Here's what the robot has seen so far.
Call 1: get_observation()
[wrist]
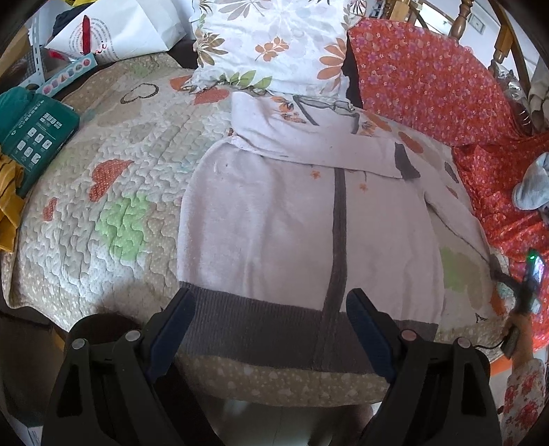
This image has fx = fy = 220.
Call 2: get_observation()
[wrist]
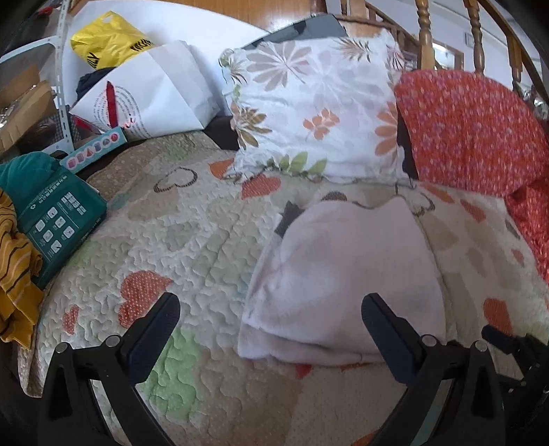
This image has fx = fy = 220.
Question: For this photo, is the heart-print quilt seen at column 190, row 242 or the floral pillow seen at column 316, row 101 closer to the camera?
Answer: heart-print quilt

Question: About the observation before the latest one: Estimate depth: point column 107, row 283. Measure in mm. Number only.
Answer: 197

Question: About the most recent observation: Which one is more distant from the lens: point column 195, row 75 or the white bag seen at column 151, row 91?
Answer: point column 195, row 75

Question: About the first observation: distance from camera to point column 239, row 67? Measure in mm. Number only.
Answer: 440

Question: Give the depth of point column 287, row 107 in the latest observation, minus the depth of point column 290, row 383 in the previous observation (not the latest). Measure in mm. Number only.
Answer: 254

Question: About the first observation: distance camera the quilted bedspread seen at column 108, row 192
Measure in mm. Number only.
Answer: 248

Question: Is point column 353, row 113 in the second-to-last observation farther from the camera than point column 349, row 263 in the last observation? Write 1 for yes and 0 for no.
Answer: 1

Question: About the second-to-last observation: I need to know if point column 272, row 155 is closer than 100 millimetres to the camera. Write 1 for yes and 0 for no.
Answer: 0

